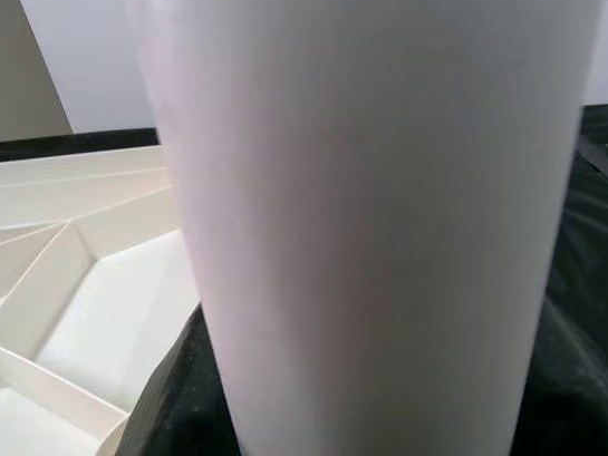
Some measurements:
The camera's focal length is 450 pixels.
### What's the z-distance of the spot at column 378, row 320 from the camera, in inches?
approximately 2.1 inches

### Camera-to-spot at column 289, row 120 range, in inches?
approximately 1.8 inches

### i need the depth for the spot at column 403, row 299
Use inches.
approximately 2.0 inches

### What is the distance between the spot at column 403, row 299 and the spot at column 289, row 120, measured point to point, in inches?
approximately 0.9 inches

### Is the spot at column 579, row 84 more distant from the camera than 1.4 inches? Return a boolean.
true

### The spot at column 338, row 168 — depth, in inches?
approximately 1.8 inches

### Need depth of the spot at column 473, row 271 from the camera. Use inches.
approximately 2.0 inches

